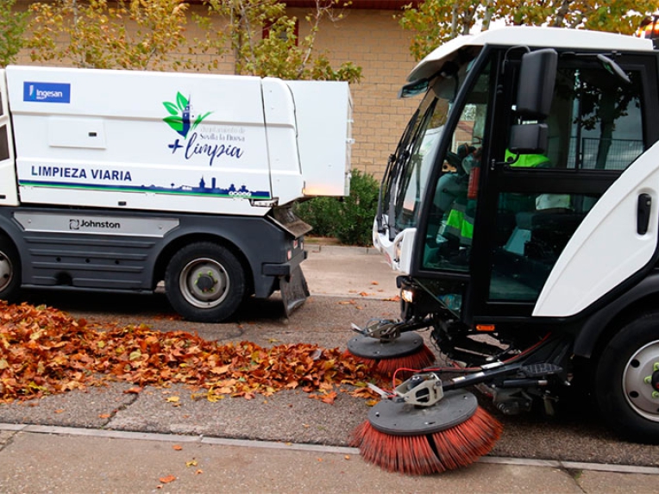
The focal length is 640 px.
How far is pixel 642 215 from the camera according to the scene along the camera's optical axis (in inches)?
157

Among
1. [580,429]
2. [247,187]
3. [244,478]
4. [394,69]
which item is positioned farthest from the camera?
[394,69]

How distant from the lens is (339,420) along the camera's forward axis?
4465 millimetres

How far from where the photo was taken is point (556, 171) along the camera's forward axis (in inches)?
158

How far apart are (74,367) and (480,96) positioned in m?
3.73

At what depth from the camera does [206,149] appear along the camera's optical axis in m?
6.89

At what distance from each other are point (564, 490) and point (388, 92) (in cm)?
1208

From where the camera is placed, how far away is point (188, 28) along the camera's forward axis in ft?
48.0

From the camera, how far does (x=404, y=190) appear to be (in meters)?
4.78

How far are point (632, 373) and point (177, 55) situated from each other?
12.6 meters

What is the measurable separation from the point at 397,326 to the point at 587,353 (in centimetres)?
167

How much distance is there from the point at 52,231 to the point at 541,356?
5.36 meters

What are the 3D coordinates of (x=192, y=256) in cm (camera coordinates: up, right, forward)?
(-11, -152, 706)

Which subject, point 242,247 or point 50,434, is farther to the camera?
point 242,247

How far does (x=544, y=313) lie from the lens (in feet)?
13.5

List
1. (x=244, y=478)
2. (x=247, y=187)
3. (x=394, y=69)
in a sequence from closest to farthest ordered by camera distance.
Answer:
(x=244, y=478), (x=247, y=187), (x=394, y=69)

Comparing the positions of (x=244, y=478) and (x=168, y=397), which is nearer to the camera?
(x=244, y=478)

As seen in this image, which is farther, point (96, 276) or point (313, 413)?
point (96, 276)

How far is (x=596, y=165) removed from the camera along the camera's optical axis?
4.01 metres

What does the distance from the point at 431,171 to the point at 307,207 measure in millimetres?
9884

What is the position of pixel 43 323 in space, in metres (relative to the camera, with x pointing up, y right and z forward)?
(-0.72, -2.69, 5.98)

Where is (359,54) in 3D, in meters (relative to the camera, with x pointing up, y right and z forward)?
(4.40, 0.68, 14.57)

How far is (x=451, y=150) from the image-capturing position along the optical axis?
161 inches
